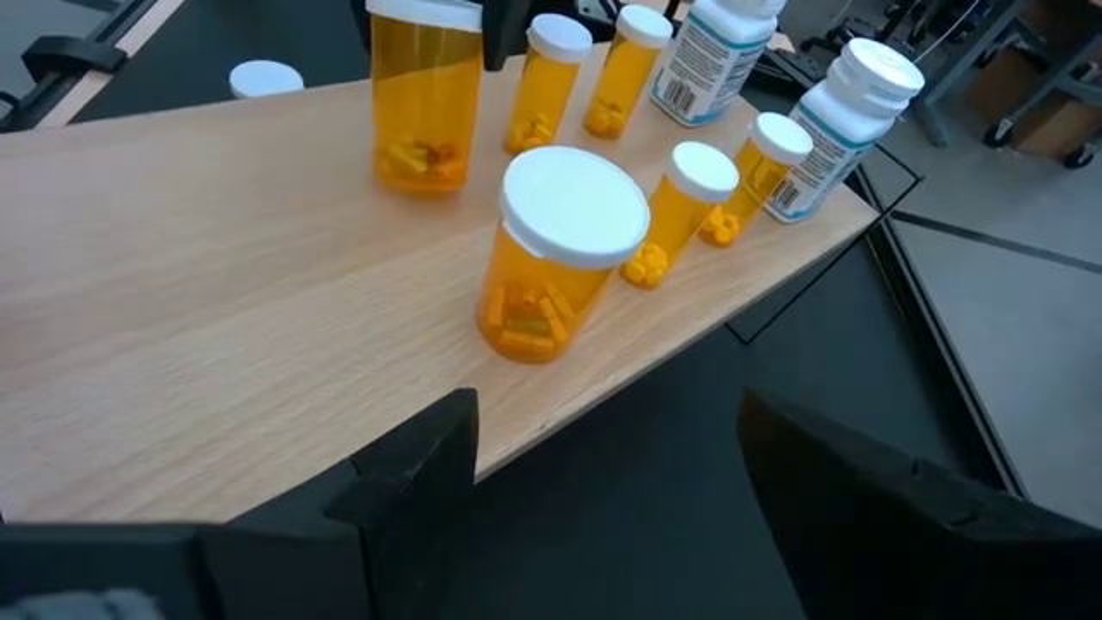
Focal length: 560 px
Exceeds 2.1 centimetres in width: the round white cap near (575, 212)?
yes
